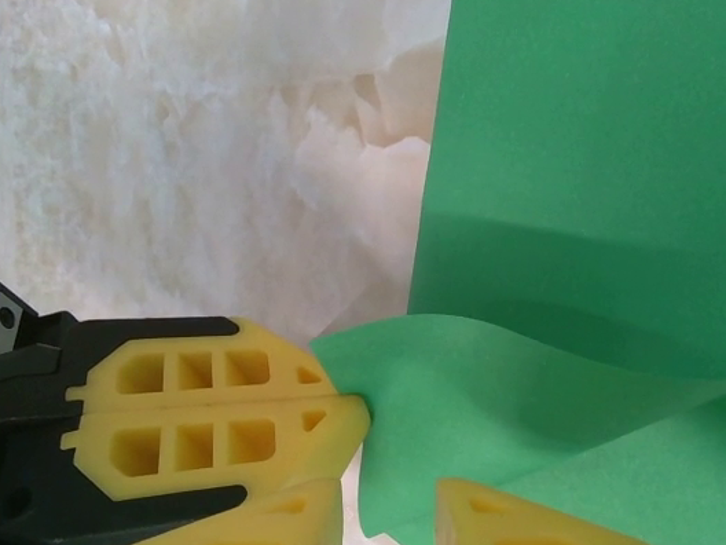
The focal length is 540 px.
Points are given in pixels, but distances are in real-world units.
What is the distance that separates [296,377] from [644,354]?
78mm

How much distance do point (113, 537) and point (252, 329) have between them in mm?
55

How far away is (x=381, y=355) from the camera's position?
0.412 ft

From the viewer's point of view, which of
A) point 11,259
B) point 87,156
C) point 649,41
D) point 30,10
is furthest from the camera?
point 11,259

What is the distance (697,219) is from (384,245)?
8.2 centimetres

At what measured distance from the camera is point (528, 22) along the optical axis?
12.2 centimetres

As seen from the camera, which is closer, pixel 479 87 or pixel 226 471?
pixel 226 471

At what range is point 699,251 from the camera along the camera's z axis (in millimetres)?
99

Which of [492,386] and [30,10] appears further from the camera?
[30,10]

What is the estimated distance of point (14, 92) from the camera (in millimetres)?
423

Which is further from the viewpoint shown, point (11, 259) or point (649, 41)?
point (11, 259)

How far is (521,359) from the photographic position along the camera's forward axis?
0.116m

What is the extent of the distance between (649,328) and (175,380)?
4.06 inches

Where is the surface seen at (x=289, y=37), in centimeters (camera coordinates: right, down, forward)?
(-2.4, -7.8, 18.4)

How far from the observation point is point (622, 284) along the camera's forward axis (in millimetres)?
110

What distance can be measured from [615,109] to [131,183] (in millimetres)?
242

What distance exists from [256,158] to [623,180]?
133 millimetres

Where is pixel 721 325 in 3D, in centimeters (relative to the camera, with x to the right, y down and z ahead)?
(6.7, 1.0, 9.7)

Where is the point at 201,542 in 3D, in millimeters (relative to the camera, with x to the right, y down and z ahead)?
(-21, 35, 68)

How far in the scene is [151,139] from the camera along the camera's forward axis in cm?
26.2

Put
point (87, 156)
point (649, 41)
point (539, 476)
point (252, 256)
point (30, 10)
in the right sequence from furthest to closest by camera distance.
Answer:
point (30, 10), point (87, 156), point (252, 256), point (539, 476), point (649, 41)

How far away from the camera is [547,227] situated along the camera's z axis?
12.1 centimetres

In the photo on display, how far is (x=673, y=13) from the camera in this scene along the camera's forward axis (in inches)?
3.98
